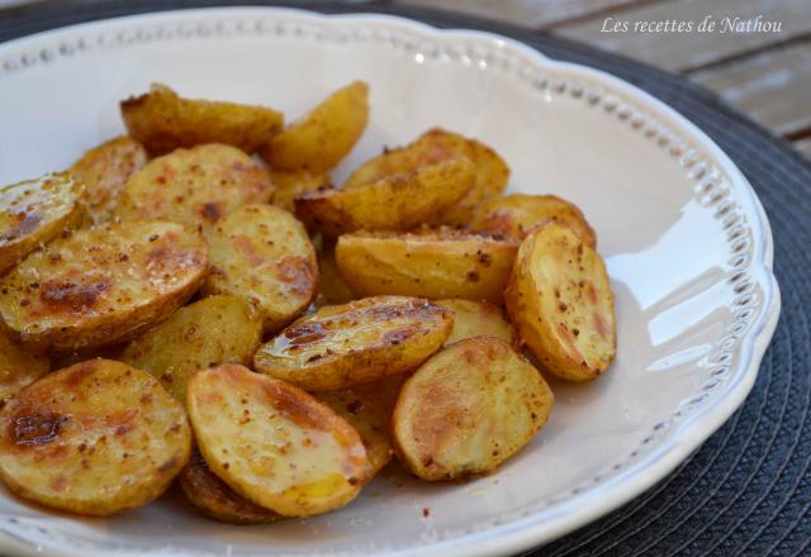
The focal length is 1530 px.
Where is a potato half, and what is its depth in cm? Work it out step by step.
Pixel: (355, 342)
Edge pixels: (254, 365), (451, 322)
Apparent size = √((451 - 254)² + (365 - 322)²) = 202 px
Physical size ≈ 5.6 cm
Distance from the camera = focal length × physical size / apparent size = 1530 × 5.6 / 202 = 42.4 cm
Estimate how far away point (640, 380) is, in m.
0.451
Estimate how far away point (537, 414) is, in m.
0.431
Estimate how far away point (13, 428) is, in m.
0.406
